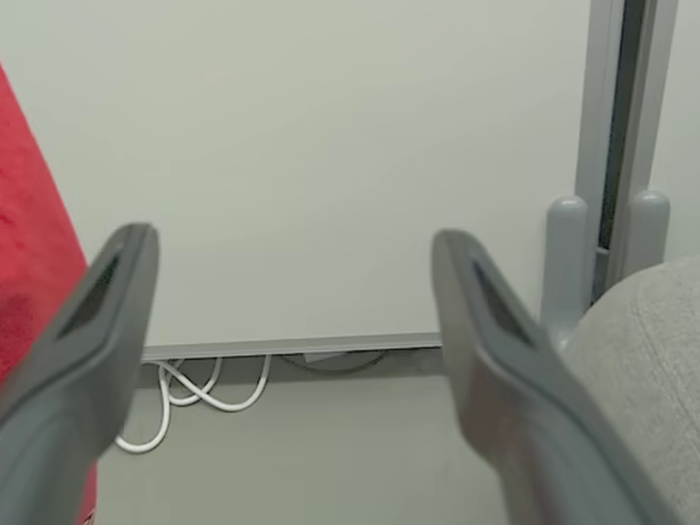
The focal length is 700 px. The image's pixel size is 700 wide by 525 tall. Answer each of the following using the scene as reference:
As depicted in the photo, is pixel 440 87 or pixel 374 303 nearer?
pixel 440 87

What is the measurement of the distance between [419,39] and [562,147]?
0.18m

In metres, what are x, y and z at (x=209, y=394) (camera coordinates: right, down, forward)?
(-0.172, 0.162, 0.857)

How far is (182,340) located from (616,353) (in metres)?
0.54

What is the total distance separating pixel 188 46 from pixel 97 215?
214 millimetres

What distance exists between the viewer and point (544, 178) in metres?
0.71

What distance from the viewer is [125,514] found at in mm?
718

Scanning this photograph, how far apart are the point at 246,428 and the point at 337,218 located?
272 millimetres

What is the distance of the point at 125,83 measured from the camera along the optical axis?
649 mm

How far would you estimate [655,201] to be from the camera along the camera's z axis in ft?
2.35

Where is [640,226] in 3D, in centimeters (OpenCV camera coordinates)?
(29.7, -3.7, 73.1)

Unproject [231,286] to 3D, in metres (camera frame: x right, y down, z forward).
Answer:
(-0.133, 0.027, 0.774)

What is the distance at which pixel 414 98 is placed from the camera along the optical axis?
0.66 metres

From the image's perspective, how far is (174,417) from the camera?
83.2 cm

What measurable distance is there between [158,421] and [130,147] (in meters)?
0.34

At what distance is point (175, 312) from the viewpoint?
79.2cm

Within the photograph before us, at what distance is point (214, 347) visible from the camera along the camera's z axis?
81.9cm

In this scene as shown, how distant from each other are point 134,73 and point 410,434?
1.578 ft

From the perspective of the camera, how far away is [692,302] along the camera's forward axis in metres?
0.39

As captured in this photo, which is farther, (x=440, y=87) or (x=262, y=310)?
(x=262, y=310)
